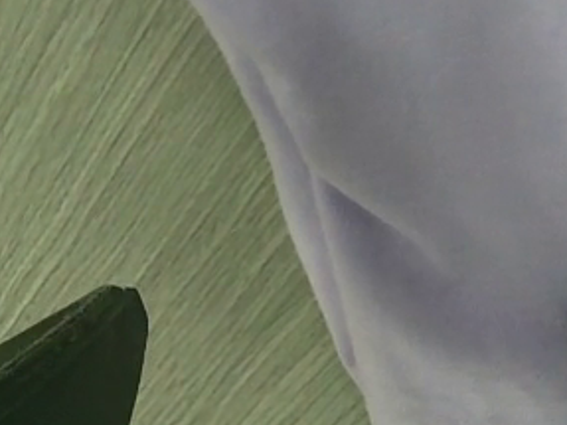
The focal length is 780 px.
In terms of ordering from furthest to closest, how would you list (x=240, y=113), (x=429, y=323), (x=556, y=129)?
(x=240, y=113)
(x=429, y=323)
(x=556, y=129)

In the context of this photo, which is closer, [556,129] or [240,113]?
[556,129]

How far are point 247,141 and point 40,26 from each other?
68 mm

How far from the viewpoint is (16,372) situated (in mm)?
103

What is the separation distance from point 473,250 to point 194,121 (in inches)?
3.46

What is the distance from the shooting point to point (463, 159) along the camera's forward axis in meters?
0.146

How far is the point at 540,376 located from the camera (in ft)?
0.501

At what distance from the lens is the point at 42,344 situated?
0.113 meters

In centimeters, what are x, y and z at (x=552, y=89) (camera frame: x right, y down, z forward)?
(4.8, -2.2, 13.5)

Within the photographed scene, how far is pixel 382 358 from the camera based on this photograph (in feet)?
0.542

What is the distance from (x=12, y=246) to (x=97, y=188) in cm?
4.1

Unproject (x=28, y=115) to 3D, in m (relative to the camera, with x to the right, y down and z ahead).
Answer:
(-0.072, -0.028, 0.230)

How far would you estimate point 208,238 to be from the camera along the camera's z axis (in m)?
0.215

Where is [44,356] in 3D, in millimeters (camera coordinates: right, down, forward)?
(-32, 19, 109)

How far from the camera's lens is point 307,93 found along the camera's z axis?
16.2 centimetres

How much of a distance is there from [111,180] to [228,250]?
1.56 inches

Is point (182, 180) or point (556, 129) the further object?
point (182, 180)

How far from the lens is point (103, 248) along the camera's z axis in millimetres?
232

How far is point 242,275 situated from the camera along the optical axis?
0.214 m

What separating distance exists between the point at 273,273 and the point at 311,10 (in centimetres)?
7.7

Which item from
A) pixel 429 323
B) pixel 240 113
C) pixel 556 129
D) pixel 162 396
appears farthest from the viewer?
pixel 162 396

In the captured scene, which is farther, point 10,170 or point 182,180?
point 10,170

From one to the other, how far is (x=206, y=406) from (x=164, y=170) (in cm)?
7.1
